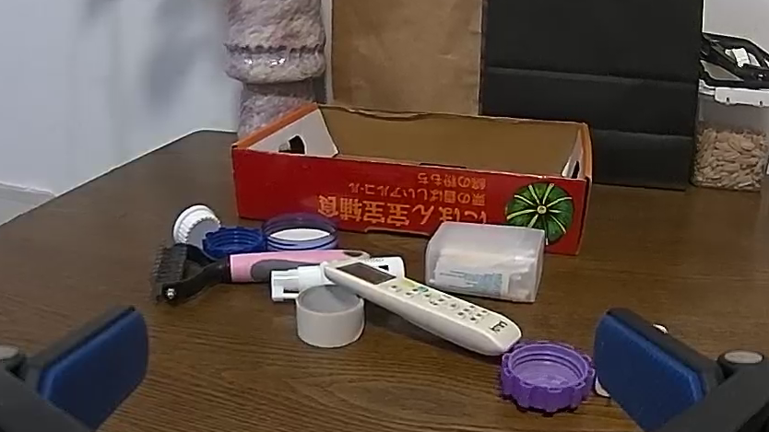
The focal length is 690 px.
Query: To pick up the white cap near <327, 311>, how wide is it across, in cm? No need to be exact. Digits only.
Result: 4
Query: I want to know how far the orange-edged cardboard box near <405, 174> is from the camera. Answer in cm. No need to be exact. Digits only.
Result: 60
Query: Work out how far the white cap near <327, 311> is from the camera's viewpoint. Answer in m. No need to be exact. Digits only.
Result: 0.46
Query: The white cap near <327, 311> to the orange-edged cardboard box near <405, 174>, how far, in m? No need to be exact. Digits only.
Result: 0.18
